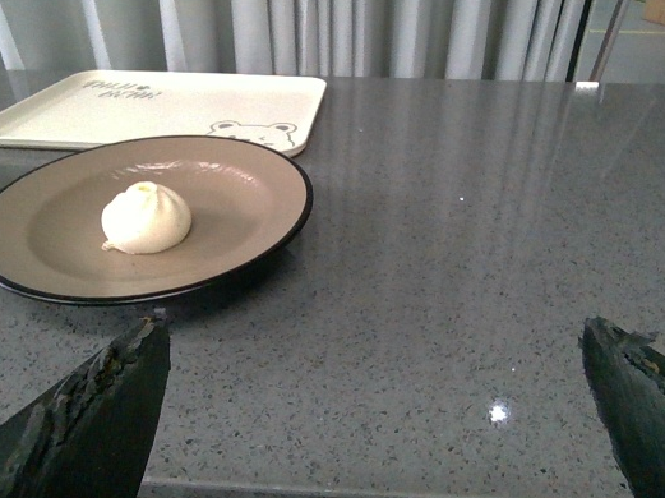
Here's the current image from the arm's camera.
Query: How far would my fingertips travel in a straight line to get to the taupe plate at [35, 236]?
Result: 0.308 metres
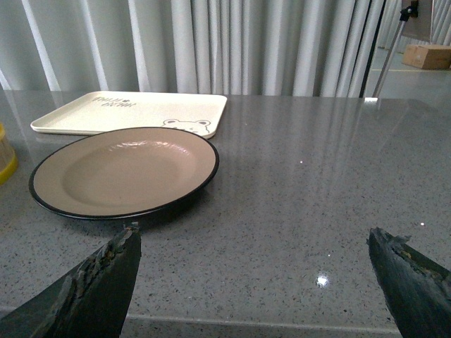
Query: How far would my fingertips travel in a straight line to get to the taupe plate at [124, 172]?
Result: 0.326 metres
